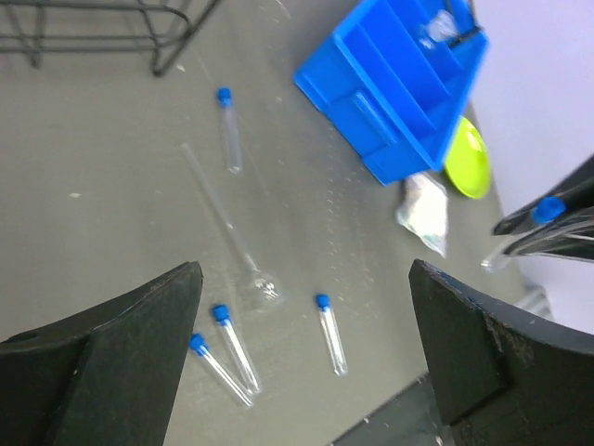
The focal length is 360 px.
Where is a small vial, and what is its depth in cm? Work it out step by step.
Pixel: (322, 299)
Endpoints: (321, 295), (342, 376)
Apparent span = √((342 - 321)² + (376 - 295)²) = 84 px
Real span ≈ 9.2 cm
Depth = focal length × real span / apparent span = 360 × 9.2 / 84 = 39.4 cm
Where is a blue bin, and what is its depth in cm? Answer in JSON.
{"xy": [394, 95], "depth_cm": 47.7}
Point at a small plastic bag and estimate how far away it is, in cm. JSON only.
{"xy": [421, 214], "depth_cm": 50.0}
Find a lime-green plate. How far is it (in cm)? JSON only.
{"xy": [467, 163], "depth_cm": 63.5}
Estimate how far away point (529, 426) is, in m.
0.071
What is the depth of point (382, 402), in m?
0.420
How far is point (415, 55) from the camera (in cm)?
50.8
